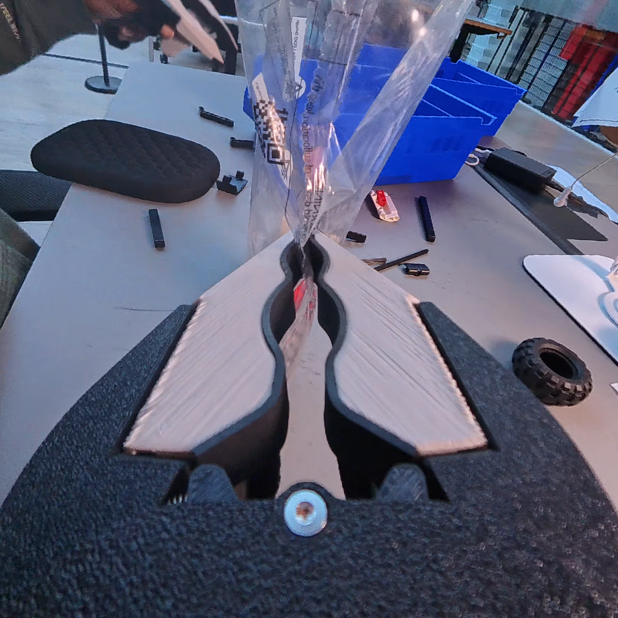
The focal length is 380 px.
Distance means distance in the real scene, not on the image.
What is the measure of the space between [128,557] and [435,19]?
0.15m

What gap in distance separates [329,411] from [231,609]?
0.04 m

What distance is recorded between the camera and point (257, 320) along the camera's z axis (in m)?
0.09

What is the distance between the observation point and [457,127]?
480 millimetres

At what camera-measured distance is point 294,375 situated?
27.2 centimetres

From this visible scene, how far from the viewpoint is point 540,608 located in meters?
0.05

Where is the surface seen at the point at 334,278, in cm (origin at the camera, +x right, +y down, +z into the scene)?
(0.7, -0.9, 10.5)

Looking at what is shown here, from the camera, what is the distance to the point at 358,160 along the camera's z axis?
12.7 centimetres

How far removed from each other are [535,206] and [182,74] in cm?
65.8

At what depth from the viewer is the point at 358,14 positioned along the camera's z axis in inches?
4.28

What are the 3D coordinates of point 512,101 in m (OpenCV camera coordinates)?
(0.421, -0.429, 0.732)

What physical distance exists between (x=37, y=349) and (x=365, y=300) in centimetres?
23.8

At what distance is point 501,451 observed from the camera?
0.218 ft

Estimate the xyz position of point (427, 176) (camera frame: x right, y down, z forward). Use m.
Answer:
(0.178, -0.201, 0.543)

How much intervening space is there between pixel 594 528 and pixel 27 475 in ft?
0.28

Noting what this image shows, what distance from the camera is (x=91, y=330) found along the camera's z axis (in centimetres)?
26.2

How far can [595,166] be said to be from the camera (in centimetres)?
318.6
